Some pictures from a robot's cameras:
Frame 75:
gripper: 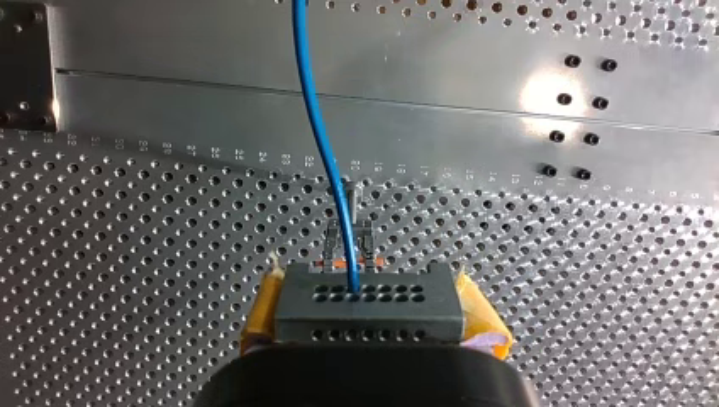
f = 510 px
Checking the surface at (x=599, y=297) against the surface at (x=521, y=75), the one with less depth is the surface at (x=521, y=75).
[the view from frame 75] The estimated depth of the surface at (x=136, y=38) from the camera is 406 millimeters.
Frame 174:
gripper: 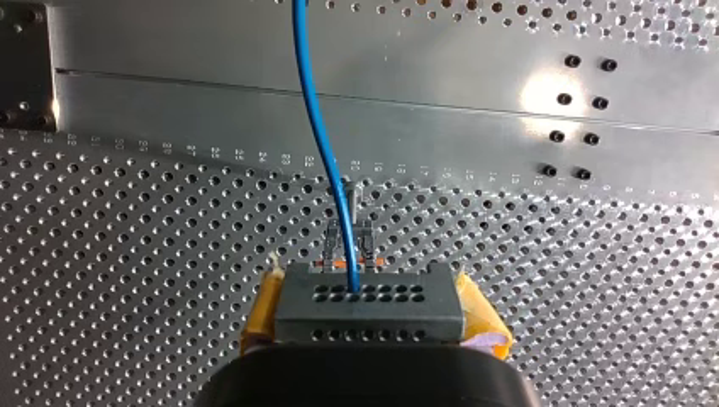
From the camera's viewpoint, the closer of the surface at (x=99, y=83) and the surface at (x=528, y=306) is the surface at (x=99, y=83).
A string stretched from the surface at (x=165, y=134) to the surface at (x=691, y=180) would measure 453 millimeters.
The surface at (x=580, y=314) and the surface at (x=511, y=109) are 209 millimeters apart.
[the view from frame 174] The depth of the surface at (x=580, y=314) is 485 millimeters.
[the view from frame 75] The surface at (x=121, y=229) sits 454 millimeters from the camera.
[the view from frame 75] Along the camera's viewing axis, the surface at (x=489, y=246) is 463 millimeters out.
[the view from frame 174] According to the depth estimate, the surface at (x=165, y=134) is 430 millimeters from the camera.
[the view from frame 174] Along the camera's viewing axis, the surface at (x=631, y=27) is 408 millimeters out.
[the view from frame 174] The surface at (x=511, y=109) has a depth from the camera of 426 millimeters.
